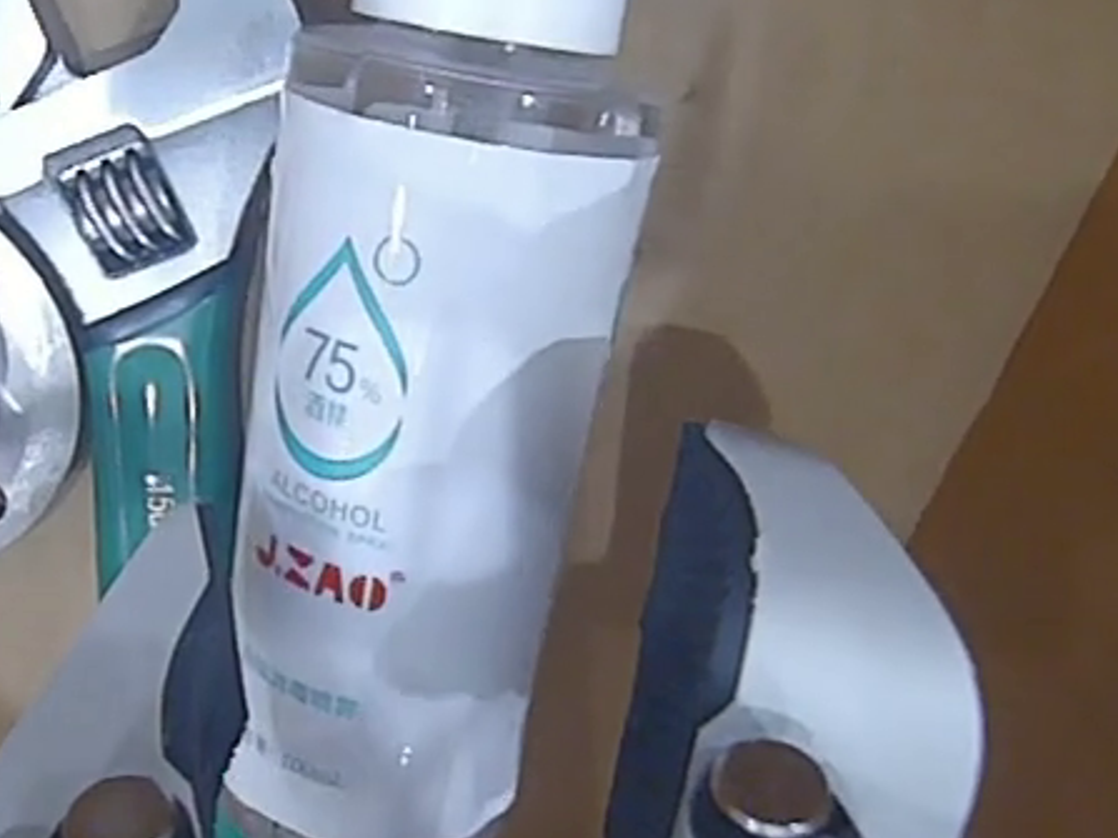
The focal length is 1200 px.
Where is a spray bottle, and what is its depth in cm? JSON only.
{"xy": [463, 168], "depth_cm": 11.2}
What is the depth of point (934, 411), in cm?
16.7
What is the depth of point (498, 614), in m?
0.133
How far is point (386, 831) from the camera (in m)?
0.140
